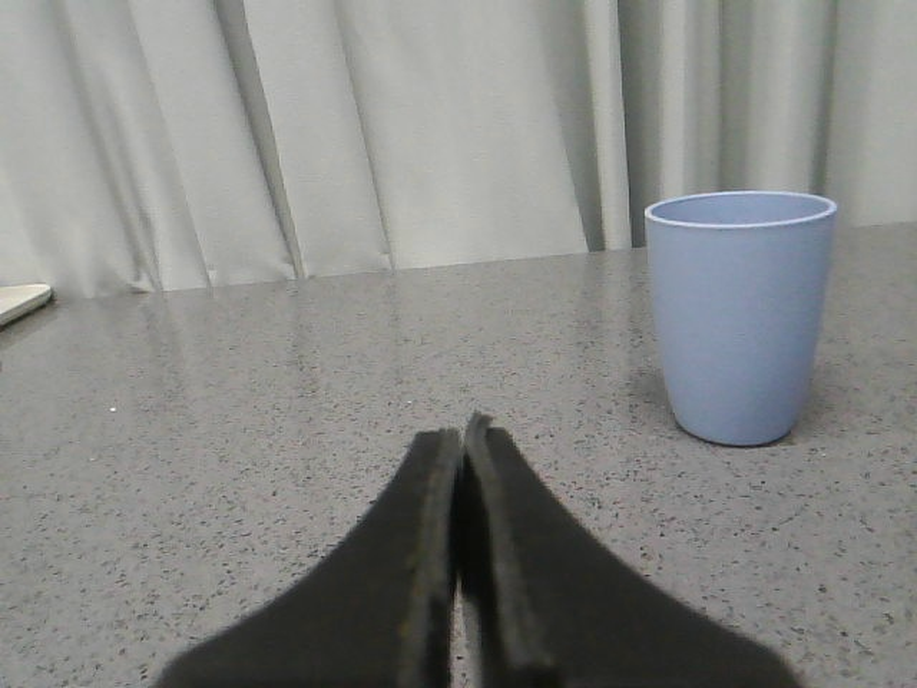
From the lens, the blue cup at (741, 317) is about 29.3 centimetres away.
